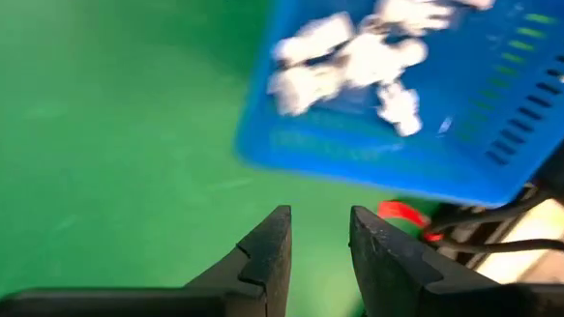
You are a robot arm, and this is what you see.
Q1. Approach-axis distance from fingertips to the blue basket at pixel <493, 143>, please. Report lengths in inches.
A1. 2.9 inches in the pointing direction.

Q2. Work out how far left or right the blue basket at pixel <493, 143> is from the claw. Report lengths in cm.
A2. 9.8 centimeters to the right, roughly.

